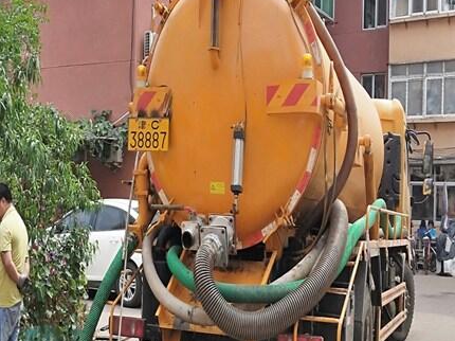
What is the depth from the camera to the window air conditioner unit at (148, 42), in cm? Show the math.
Edge pixels: (150, 29), (143, 59)
True span across the view ≈ 24.6 cm
Apparent span = sqrt((150 - 143)^2 + (59 - 29)^2) = 31 px
Focal length ≈ 710 px
Depth = focal length * true span / apparent span = 710 * 24.6 / 31 = 563.4 cm
